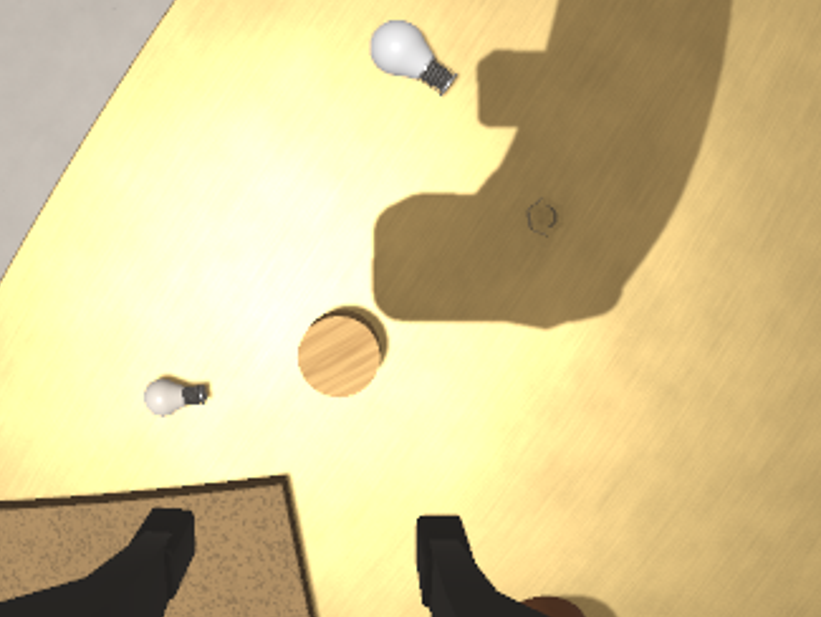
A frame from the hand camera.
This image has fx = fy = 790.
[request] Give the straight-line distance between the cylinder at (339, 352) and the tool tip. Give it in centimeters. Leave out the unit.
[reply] 27.4
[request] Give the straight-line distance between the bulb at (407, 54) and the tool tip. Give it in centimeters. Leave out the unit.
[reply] 32.0
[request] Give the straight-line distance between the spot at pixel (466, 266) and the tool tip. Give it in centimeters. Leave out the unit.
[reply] 31.6
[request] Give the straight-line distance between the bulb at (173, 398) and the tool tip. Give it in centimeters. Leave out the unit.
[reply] 30.8
